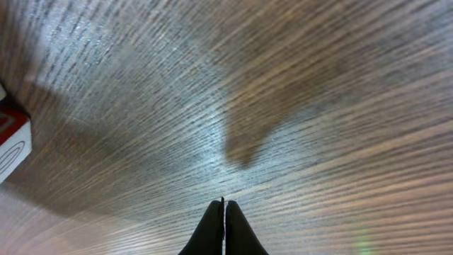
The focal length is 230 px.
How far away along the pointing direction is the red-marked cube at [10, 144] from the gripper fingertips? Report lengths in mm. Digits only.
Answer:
10
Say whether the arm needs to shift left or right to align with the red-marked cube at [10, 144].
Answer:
left
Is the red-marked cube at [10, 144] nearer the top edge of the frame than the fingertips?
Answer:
yes
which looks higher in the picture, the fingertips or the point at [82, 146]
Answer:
the point at [82, 146]
